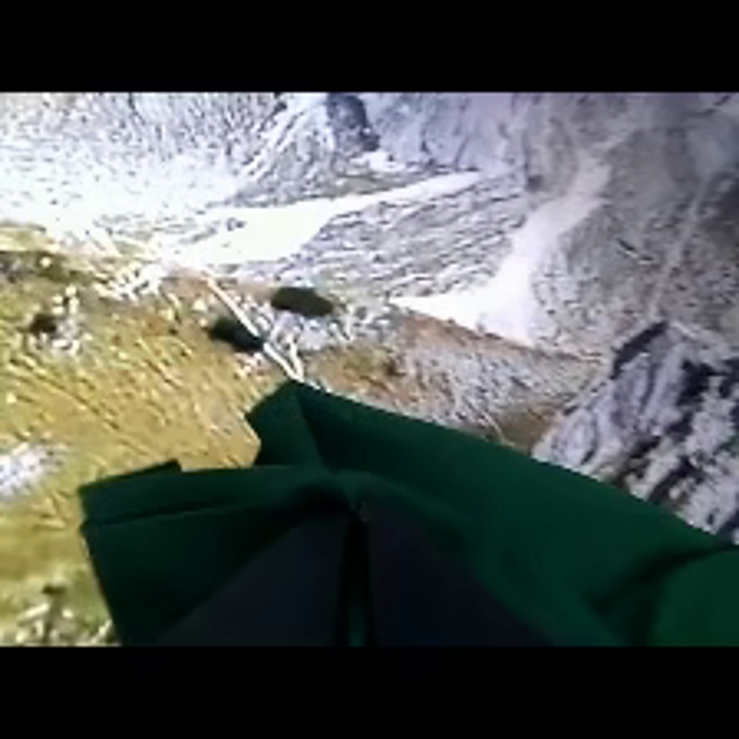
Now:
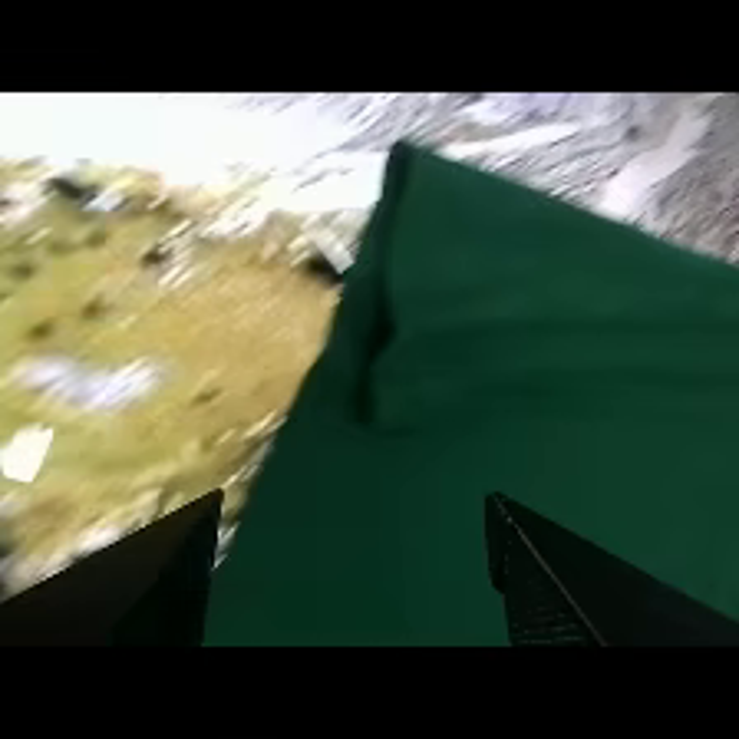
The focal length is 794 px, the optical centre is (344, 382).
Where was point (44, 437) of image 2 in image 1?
out of view
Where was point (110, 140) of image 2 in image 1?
out of view
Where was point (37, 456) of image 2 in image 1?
out of view
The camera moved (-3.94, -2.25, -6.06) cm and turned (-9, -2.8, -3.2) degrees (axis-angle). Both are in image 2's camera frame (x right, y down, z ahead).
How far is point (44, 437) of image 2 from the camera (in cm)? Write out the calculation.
Same point in image 1: out of view, so can't triangulate
Depth by eye ≈ 28.9 cm
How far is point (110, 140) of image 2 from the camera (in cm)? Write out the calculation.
Same point in image 1: out of view, so can't triangulate
Depth by eye ≈ 28.3 cm
